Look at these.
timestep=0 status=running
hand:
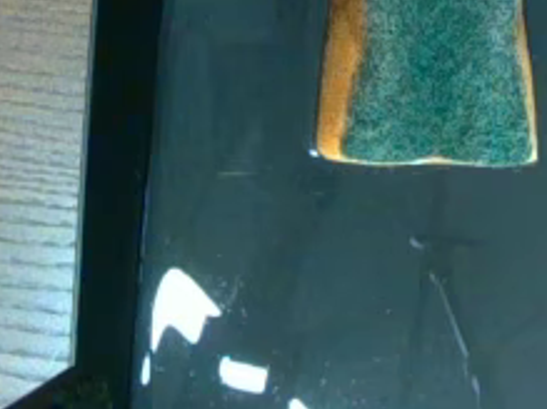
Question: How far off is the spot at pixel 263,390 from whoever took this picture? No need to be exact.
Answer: 25 cm

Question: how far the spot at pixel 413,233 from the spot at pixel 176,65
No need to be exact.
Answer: 8 cm

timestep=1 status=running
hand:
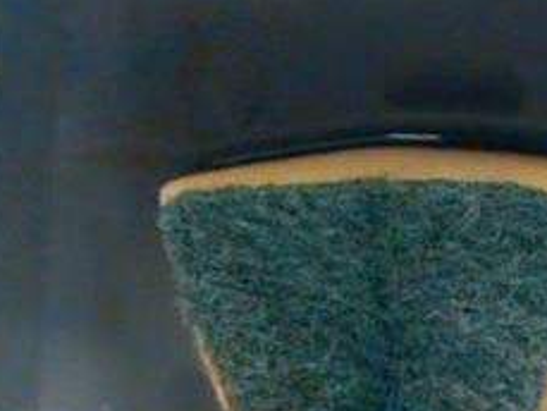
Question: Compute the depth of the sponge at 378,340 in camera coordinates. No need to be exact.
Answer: 10 cm

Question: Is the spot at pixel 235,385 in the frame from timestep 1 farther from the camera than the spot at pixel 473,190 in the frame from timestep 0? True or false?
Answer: false

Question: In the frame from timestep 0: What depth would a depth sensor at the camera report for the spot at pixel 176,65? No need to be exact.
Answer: 22 cm

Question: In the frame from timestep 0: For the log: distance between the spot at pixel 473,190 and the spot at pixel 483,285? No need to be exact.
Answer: 3 cm

